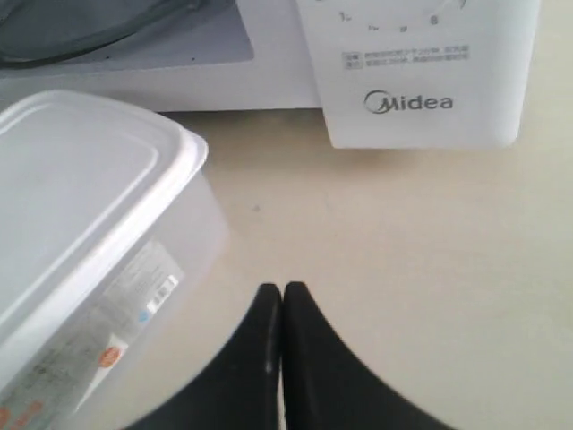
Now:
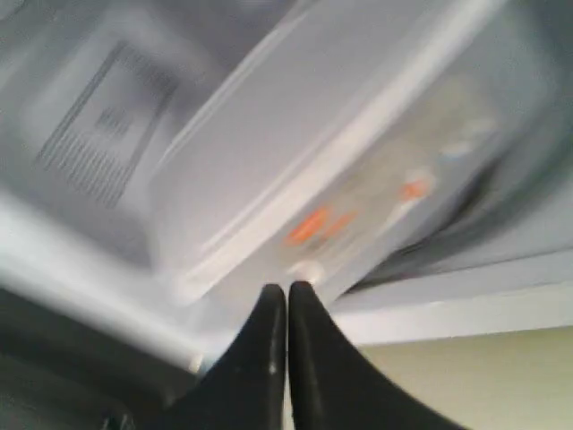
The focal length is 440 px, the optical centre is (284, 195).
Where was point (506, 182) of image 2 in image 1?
[154, 31]
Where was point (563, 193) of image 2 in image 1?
[170, 40]
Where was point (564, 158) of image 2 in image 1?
[185, 24]
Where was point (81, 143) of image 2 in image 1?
out of view
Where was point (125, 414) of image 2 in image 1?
out of view
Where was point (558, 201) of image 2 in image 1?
[166, 43]
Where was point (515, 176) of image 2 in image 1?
[160, 29]
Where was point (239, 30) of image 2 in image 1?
out of view
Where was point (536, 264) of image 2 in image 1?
[131, 69]
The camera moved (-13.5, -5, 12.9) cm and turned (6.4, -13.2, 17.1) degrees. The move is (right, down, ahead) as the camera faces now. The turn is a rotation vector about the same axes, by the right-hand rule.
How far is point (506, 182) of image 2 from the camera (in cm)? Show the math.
In image 1: (154, 31)
Lens distortion: small
Without the rotation = (154, 31) rotated by (-6.4, 13.2, -17.1) degrees = (228, 118)
Shift in x = 228 − 506 = -278 px
Pixels from centre = 228 − 284 = -56 px
Depth = (focal length × move right − pixels from centre × move ahead) ÷ shift = (440 × (-13.5) − (-56) × 12.9) ÷ (-278) = (-5940 − (-722.4)) ÷ (-278) = -5217.6 ÷ (-278) = 18.8 cm
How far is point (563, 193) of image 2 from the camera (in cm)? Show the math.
In image 1: (170, 40)
Lens distortion: small
Without the rotation = (170, 40) rotated by (-6.4, 13.2, -17.1) degrees = (244, 121)
Shift in x = 244 − 563 = -319 px
Pixels from centre = 244 − 284 = -40 px
Depth = (focal length × move right − pixels from centre × move ahead) ÷ shift = (440 × (-13.5) − (-40) × 12.9) ÷ (-319) = (-5940 − (-516)) ÷ (-319) = -5424 ÷ (-319) = 17.0 cm
